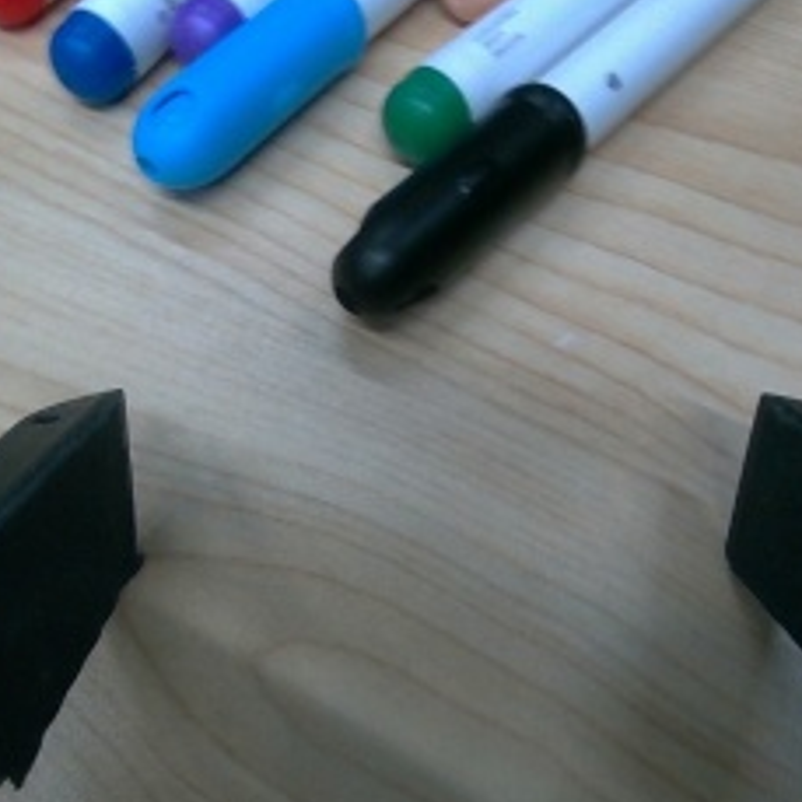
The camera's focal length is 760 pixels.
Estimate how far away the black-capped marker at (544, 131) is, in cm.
12.0
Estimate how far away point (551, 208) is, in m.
0.129
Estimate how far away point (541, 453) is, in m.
0.108
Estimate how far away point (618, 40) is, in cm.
12.7
